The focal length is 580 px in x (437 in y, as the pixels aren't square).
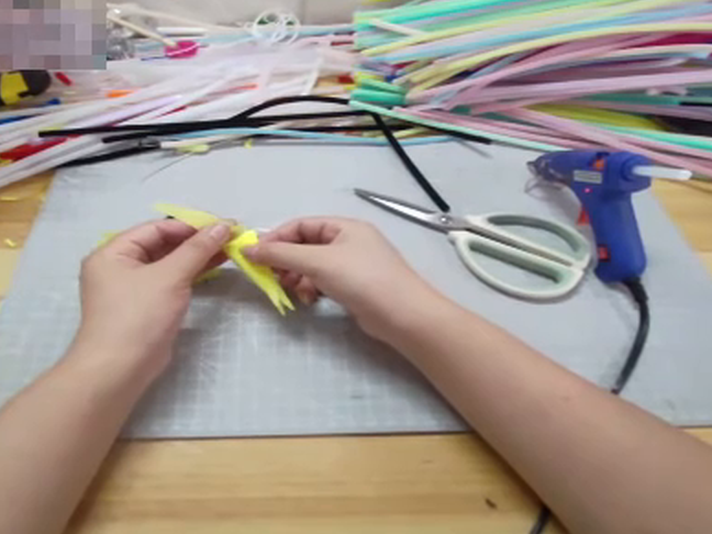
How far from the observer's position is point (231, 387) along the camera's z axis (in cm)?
31.7

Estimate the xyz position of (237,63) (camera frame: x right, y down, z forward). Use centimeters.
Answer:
(-10.7, -24.1, 49.6)

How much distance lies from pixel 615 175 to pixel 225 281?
24.8cm

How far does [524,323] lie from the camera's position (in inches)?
14.72

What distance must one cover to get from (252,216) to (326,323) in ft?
0.385

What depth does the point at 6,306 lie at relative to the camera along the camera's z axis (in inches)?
13.14

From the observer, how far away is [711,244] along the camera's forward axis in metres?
0.446

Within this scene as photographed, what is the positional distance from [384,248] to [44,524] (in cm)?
22.1

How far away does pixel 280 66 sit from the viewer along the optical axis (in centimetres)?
50.5

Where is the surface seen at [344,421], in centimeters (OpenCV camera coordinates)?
(-0.8, 10.6, 31.2)

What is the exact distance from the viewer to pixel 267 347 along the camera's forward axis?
0.334 m

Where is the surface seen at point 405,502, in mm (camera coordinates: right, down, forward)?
(22, 149, 293)

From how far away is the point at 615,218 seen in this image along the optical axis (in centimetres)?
37.8

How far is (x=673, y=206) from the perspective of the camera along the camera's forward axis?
1.522 ft

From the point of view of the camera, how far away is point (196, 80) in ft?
1.567

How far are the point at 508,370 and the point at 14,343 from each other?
0.266 metres

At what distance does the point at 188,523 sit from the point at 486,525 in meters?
0.139

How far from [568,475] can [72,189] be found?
1.226 feet
